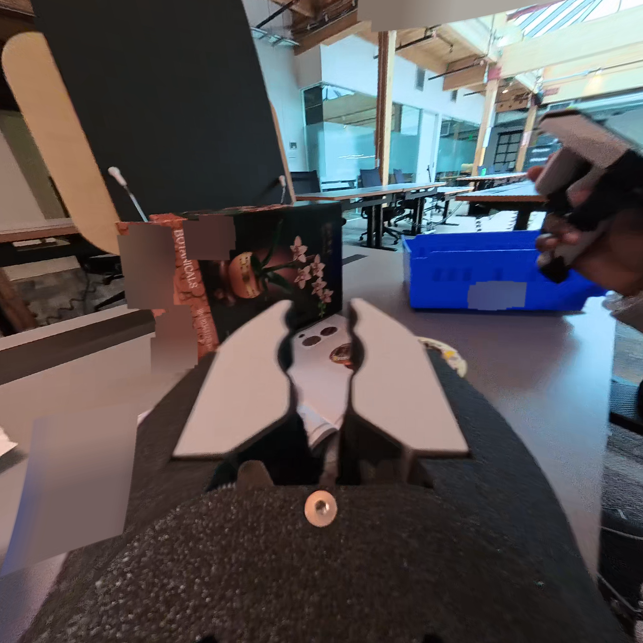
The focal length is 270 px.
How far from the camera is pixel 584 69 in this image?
477.2 cm

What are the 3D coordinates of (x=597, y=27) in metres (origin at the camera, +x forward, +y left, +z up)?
(4.159, -4.252, 4.526)

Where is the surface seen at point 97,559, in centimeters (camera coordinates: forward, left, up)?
(4.7, 3.9, -4.2)

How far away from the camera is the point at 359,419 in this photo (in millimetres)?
71

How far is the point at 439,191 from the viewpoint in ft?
12.57

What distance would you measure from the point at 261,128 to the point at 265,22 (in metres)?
5.25

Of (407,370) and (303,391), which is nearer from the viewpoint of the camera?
(407,370)

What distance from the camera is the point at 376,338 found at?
0.10m

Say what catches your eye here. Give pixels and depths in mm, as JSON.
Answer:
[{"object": "desk", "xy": [504, 365], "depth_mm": 341}]

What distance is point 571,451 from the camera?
0.23 m

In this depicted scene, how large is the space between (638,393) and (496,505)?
0.43 metres

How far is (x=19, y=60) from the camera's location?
28.0 cm

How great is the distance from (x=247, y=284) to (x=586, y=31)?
7318 millimetres

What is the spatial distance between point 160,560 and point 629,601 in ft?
0.91

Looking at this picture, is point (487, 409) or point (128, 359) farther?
point (128, 359)

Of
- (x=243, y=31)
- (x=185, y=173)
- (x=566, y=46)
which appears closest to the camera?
(x=185, y=173)

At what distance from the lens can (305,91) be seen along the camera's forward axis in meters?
4.88

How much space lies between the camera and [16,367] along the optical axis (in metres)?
0.39
